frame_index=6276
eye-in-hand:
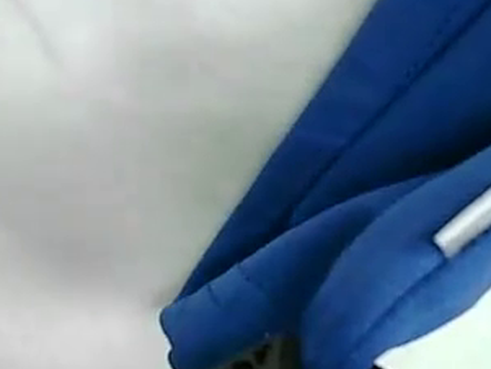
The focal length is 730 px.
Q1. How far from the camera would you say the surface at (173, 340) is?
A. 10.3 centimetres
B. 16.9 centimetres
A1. B

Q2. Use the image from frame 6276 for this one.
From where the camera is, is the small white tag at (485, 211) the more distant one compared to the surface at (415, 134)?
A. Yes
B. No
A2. B

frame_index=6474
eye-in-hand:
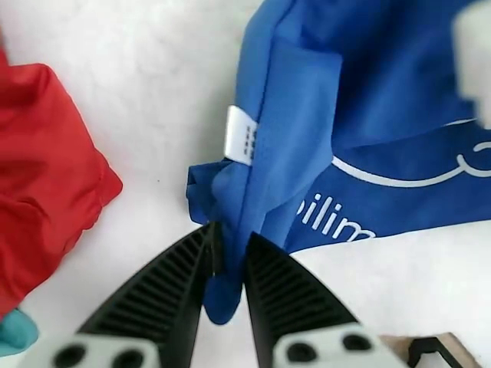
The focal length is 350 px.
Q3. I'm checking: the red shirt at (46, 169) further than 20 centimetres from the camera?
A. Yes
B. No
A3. B

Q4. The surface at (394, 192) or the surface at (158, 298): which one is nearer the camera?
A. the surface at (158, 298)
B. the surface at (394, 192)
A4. A

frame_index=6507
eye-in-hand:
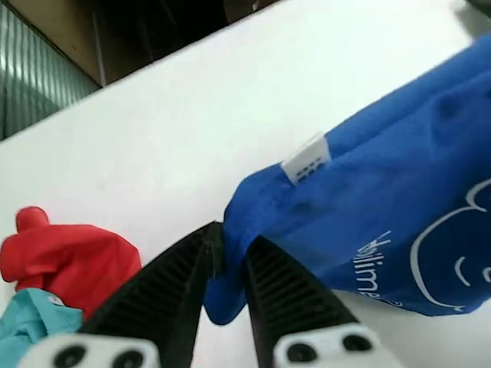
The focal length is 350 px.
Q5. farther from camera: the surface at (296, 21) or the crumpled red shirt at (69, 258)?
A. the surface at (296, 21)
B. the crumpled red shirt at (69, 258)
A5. A

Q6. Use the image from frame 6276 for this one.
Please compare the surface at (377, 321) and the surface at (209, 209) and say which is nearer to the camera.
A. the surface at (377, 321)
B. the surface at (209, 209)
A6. A

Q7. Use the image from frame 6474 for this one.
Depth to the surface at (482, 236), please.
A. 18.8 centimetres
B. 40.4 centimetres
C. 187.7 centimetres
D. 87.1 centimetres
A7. A

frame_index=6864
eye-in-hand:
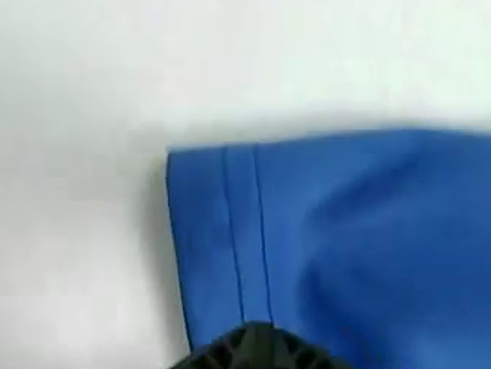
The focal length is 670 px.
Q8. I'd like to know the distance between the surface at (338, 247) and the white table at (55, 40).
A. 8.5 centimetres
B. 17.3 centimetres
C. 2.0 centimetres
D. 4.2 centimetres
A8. A

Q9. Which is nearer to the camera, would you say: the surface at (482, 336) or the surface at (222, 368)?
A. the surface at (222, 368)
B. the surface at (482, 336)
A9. A

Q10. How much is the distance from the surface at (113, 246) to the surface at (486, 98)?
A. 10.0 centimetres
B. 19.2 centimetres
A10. A

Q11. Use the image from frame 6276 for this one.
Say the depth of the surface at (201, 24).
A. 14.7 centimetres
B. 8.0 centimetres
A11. A

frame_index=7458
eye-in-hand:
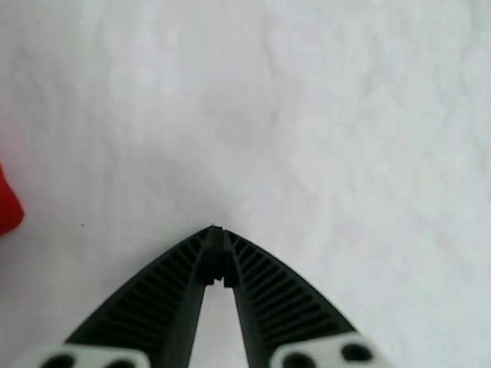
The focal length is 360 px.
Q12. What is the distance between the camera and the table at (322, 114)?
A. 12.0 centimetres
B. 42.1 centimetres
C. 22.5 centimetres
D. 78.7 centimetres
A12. A

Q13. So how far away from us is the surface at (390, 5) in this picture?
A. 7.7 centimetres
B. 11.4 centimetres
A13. B

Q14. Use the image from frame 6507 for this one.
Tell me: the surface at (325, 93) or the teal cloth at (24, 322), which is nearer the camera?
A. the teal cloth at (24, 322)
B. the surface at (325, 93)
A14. A

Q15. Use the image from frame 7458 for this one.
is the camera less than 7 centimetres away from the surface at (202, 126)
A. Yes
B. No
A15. B

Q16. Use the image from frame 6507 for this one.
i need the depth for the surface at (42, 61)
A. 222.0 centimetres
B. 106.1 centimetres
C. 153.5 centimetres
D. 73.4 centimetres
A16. B

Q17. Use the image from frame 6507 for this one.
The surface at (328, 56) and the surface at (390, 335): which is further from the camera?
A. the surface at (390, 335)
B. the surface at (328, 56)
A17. B

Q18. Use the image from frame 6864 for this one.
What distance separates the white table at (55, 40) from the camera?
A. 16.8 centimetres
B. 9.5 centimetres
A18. A

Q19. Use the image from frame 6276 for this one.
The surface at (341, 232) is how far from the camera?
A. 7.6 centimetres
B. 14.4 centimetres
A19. B

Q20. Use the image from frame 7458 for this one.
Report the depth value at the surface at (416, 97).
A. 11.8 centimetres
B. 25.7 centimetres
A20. A

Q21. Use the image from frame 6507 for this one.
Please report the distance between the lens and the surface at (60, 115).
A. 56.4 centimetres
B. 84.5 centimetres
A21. A

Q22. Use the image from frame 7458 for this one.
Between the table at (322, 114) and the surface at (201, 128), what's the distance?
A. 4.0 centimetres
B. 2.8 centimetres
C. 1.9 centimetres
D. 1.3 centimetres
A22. A

